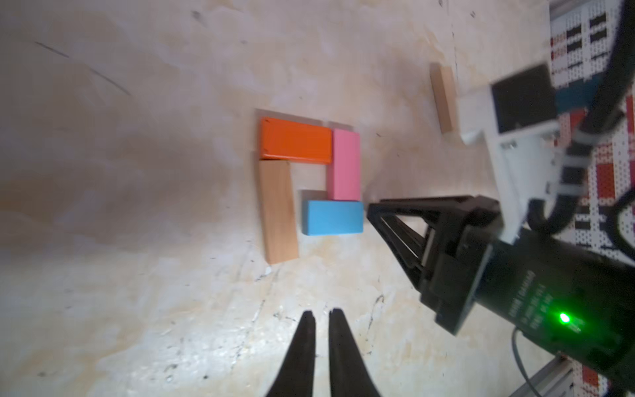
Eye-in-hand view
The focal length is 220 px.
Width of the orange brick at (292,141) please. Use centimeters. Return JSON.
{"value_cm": 2.9}
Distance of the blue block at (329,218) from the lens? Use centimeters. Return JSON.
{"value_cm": 19.4}
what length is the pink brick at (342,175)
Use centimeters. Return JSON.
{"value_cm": 6.0}
